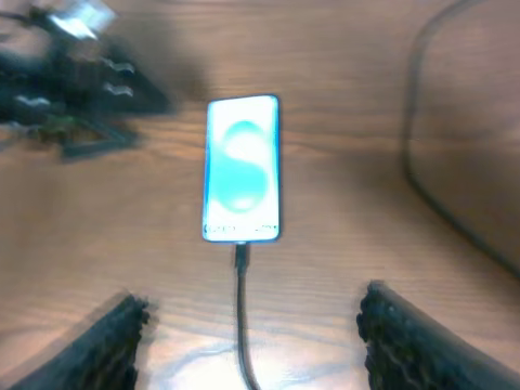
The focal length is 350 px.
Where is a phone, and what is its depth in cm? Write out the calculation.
Position in the image: (242, 145)
Edges: (205, 168), (278, 168)
Span in the image = 278 − 205 = 73 px
Real span ≈ 7.7 cm
Distance from the camera = focal length × real span ÷ span in the image = 350 × 7.7 ÷ 73 = 36.9 cm
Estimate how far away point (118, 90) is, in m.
0.29
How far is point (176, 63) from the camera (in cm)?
43.3
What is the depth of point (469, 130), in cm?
33.6
